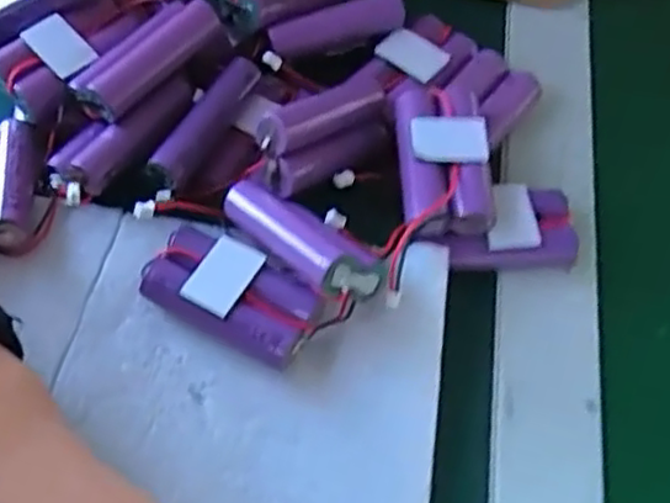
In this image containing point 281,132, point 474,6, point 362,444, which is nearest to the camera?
point 362,444

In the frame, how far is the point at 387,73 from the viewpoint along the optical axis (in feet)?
1.24

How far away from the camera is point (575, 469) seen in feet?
1.02

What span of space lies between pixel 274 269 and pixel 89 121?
0.11 m

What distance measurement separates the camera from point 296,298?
30.6cm

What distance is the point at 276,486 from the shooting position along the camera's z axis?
0.28 m

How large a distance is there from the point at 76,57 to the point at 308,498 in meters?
0.21

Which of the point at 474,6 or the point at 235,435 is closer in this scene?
the point at 235,435

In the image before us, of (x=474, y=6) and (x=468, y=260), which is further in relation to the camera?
(x=474, y=6)

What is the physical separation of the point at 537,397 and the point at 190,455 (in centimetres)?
13.9

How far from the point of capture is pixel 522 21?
442 mm

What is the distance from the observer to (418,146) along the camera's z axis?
13.23 inches

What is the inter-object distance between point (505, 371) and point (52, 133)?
22.4 centimetres

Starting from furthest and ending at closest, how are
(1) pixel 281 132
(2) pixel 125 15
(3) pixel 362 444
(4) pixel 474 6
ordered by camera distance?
(4) pixel 474 6 → (2) pixel 125 15 → (1) pixel 281 132 → (3) pixel 362 444

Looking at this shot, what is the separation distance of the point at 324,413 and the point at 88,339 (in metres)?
0.10

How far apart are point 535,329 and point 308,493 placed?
0.395 ft

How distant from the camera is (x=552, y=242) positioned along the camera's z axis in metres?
0.35

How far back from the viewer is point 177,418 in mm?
295

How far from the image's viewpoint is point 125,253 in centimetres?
32.7

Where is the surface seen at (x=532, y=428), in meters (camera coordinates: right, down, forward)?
(0.076, 0.069, 0.317)

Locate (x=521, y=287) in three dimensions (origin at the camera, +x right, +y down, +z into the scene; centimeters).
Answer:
(7.7, 1.6, 34.7)

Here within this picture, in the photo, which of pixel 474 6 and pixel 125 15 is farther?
pixel 474 6

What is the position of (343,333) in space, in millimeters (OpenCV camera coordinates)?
(3, 32, 310)
